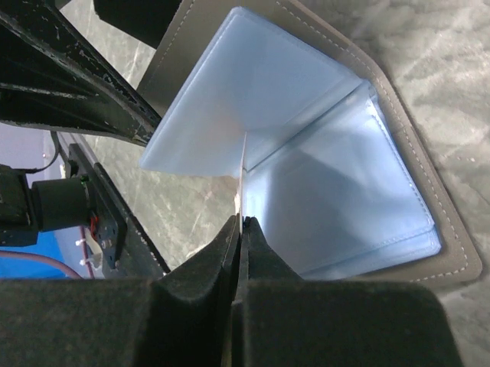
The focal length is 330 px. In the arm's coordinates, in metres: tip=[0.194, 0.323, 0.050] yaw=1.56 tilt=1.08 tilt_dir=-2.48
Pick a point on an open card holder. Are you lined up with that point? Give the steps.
Open card holder: pixel (308, 176)
Where the gripper would land if it went straight down: (288, 214)
Offset right in the picture ~ 0.011 m
Offset up in the picture ~ 0.020 m
Picture right, in the arm's axes = (cos(yaw), sin(yaw)) = (cos(1.56), sin(1.56)) = (0.011, 1.000)
Picture up, in the arm's axes = (-sin(yaw), cos(yaw)) = (-1.000, 0.011)
Move = offset right * picture right + offset up * picture up = 0.011 * (0.011, 1.000) + 0.020 * (-1.000, 0.011) = (-0.020, 0.011) m
Target = tip + move = (0.194, 0.323) + (-0.020, 0.011) = (0.174, 0.334) m
Length of the move = sqrt((-0.020)**2 + 0.011**2) = 0.023 m
Lined up (within 0.02 m)? 0.023 >= 0.02, so no
